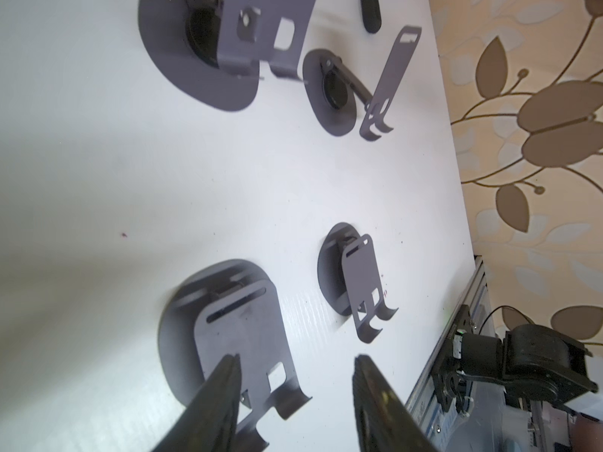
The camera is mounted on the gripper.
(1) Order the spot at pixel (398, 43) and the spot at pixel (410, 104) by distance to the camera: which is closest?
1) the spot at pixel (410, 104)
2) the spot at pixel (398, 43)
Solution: 2
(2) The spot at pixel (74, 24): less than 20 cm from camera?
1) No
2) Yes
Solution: 2
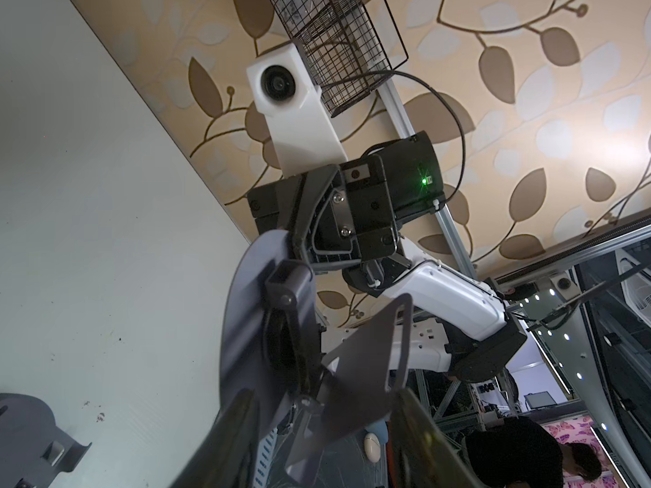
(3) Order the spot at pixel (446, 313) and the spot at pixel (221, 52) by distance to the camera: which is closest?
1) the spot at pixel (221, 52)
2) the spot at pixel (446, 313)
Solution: 2
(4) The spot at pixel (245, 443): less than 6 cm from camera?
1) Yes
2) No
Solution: 2
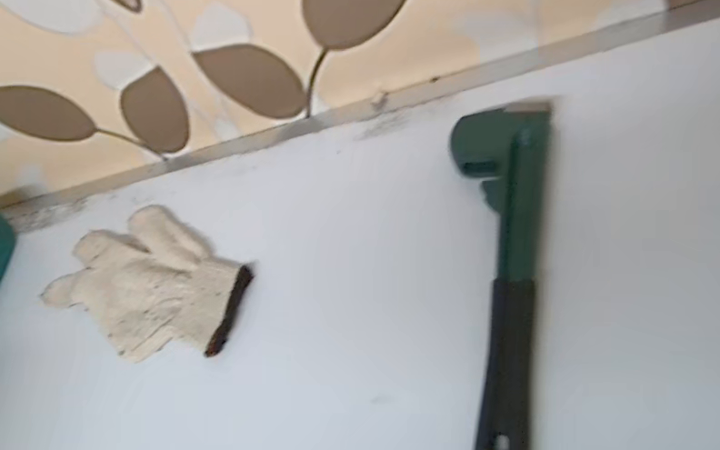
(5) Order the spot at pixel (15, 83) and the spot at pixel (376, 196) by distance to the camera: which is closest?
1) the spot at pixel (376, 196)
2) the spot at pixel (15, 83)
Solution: 1
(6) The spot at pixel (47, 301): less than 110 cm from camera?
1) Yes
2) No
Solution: 1
